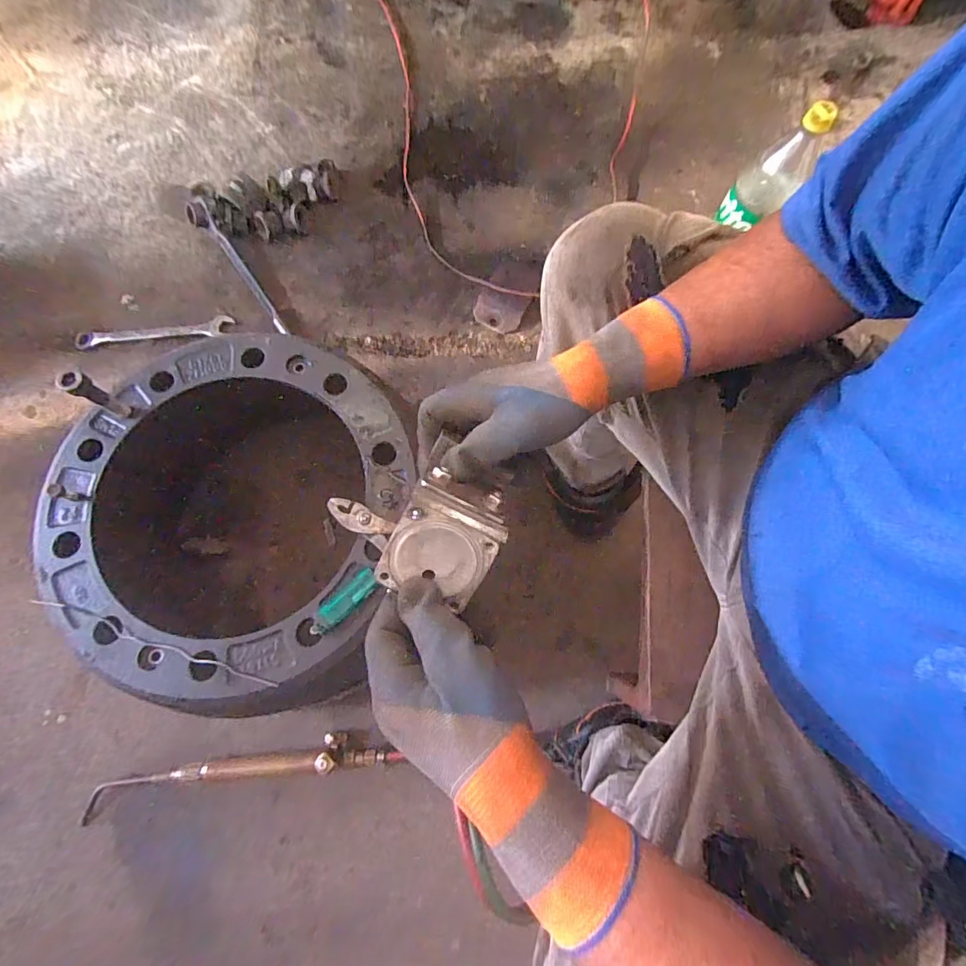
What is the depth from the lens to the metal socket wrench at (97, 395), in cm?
50.1
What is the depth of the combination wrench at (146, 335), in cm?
84.5
